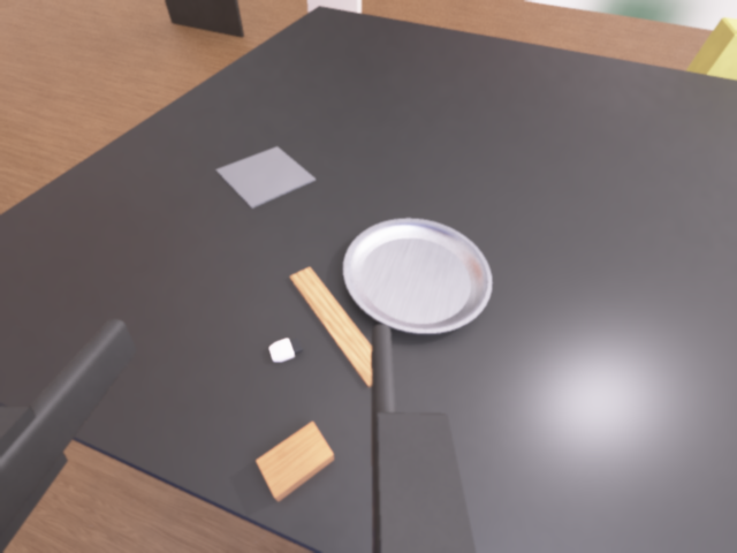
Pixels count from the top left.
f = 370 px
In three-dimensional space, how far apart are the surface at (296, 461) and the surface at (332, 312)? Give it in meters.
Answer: about 0.137m
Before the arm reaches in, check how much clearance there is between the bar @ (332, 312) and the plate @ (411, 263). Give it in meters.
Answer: about 0.014m
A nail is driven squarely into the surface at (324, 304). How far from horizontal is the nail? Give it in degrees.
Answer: about 90°
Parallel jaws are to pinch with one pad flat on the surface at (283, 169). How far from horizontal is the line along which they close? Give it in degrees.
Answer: about 90°
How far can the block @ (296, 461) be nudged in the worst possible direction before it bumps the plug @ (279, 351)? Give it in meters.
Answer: about 0.065m
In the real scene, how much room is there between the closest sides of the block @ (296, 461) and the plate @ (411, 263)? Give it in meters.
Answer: about 0.107m
